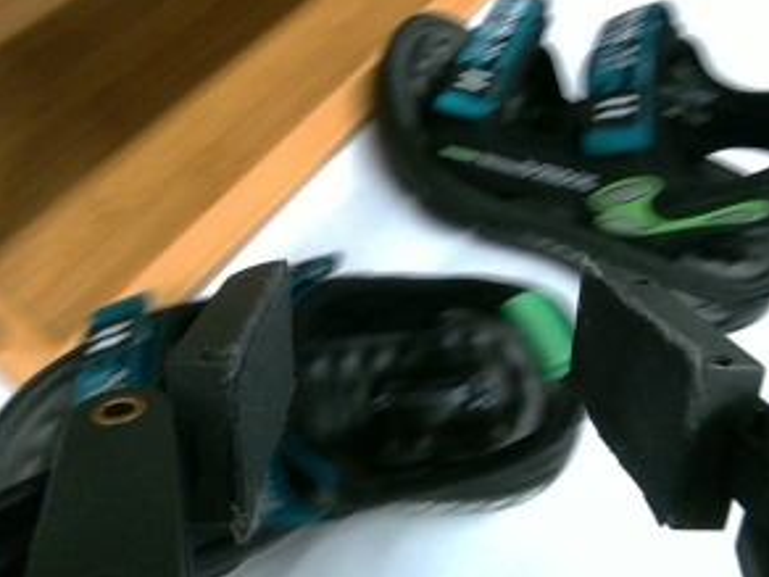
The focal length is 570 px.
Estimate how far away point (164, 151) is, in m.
0.25
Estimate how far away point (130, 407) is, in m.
0.07
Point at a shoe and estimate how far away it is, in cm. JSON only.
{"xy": [583, 180], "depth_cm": 20.2}
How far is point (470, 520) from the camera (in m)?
0.20
